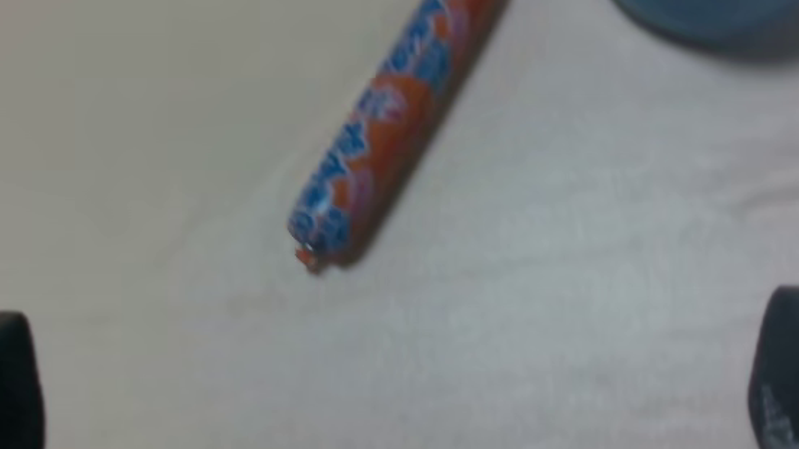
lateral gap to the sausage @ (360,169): Left: 2 millimeters.
